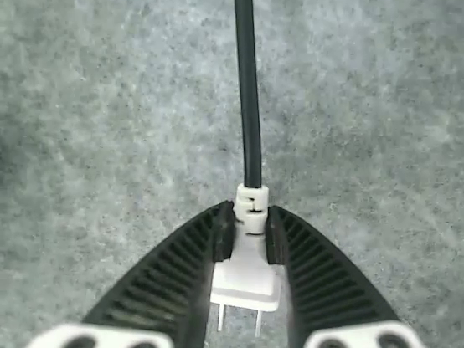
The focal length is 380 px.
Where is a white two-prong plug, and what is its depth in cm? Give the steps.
Location: (246, 282)
Endpoints: (244, 307), (258, 188)
Apparent size = sqrt((258 - 244)^2 + (307 - 188)^2) = 120 px
Actual size ≈ 4.1 cm
Distance = focal length * actual size / apparent size = 380 * 4.1 / 120 = 13.0 cm
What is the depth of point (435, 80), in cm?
14.6
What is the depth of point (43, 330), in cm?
15.8
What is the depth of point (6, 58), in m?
0.138
